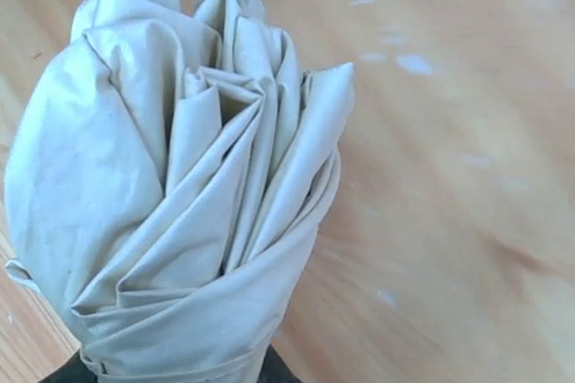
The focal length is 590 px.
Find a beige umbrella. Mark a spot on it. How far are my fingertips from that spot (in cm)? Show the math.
Where the fingertips would meet: at (186, 336), depth ≈ 14.9 cm
Beige umbrella: at (174, 173), depth ≈ 9.0 cm
Forward = object depth − fingertip depth = 9.0 − 14.9 = -5.9 cm
Right of the fingertips ≈ 0.0 cm
Down from the fingertips ≈ -3.2 cm
Straight-line distance = √(forward² + right² + down²) = √((-5.9)² + 0.0² + (-3.2)²) = 6.7 cm
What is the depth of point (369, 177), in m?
0.20
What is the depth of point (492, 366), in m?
0.20
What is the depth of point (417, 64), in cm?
19.1
